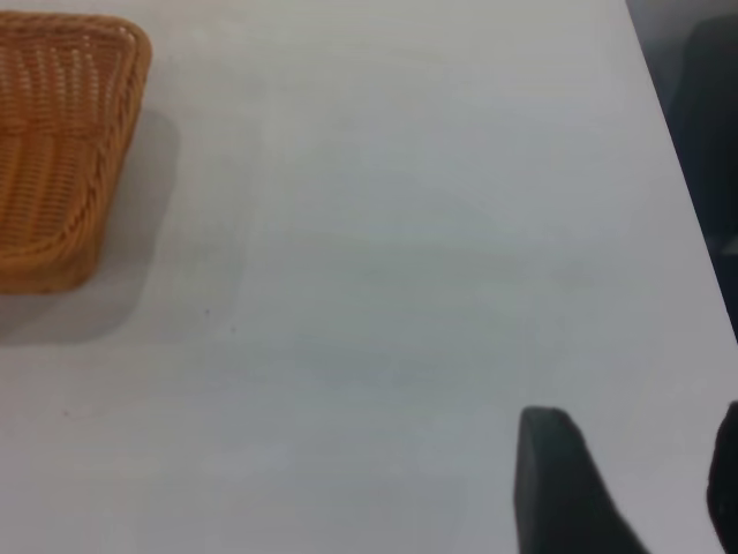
**Work out how far the spot at <358, 251> is from the camera's viewpoint. [cm]**
50.1 centimetres

**I want to know how far the spot at <173, 19> is from the camera. [cm]**
60.4 centimetres

**I'd like the distance from the camera to the spot at <642, 128>. [cm]**
58.1 centimetres

**How far is the spot at <729, 349> from where the picture was taken? [cm]**
48.3 centimetres

